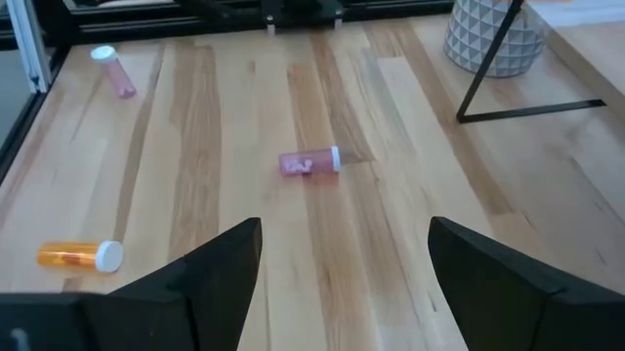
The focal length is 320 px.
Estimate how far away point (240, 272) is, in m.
0.084
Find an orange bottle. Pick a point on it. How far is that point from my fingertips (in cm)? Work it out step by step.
Where the fingertips would meet: at (349, 229), depth ≈ 10.9 cm
Orange bottle: at (96, 256), depth ≈ 27.0 cm
Forward = object depth − fingertip depth = 27.0 − 10.9 = 16.1 cm
Right of the fingertips ≈ -20.2 cm
Down from the fingertips ≈ 5.1 cm
Total distance = √(forward² + right² + down²) = √(16.1² + (-20.2)² + 5.1²) = 26.3 cm
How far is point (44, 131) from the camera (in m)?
0.390
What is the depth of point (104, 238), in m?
0.304
